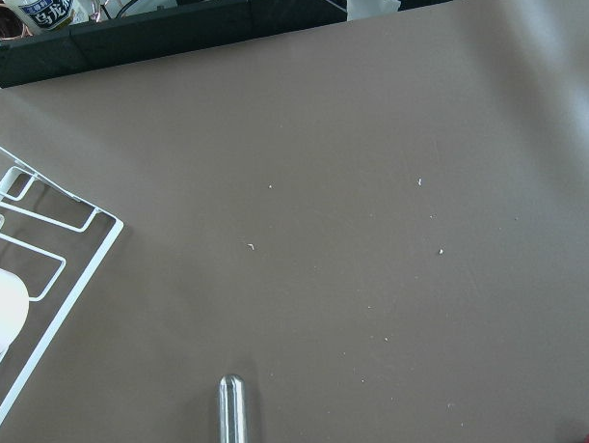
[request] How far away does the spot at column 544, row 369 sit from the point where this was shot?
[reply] I'd estimate 15.2 in.
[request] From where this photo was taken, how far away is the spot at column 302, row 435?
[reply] I'd say 14.8 in.
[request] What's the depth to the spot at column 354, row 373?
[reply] Looks like 15.3 in.
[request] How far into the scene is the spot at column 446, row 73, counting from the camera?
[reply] The spot at column 446, row 73 sits about 18.8 in away.
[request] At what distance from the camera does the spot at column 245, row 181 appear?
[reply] Looks like 17.6 in.
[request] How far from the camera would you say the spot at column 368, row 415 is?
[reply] Roughly 14.9 in.
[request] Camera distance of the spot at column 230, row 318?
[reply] Roughly 16.0 in from the viewpoint.
